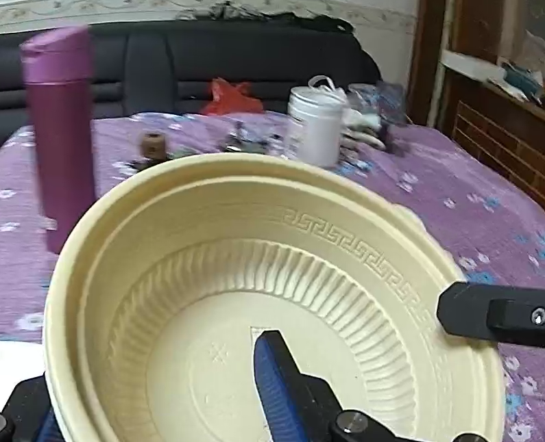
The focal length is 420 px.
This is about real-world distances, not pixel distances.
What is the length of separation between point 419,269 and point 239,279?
7.4 cm

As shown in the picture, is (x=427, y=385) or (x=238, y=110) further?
(x=238, y=110)

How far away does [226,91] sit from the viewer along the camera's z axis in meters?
1.25

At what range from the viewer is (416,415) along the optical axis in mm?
145

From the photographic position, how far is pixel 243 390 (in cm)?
13.8

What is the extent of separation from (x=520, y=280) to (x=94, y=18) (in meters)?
1.73

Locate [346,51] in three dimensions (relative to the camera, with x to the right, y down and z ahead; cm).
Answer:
(34.0, -70.7, 167.1)

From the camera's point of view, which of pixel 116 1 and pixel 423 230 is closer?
pixel 423 230

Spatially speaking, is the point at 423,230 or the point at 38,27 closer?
the point at 423,230

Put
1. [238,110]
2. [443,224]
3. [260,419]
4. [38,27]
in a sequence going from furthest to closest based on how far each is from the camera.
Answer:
1. [38,27]
2. [238,110]
3. [443,224]
4. [260,419]

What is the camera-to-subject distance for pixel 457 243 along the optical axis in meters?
0.52

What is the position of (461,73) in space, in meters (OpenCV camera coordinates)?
(0.746, -0.547, 1.425)

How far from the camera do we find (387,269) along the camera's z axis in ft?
0.57

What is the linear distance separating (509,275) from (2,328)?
1.855 feet

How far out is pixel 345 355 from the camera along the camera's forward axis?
165 millimetres

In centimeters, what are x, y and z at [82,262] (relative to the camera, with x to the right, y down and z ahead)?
(-5.1, 1.1, 10.5)

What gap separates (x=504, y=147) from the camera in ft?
4.11

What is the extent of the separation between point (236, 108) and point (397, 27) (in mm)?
1186

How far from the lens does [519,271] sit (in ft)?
1.58

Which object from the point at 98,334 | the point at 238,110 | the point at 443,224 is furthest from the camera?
the point at 238,110

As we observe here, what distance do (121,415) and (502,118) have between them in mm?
1479

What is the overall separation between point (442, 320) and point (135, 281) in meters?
0.11

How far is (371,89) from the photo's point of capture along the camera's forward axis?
1442 mm
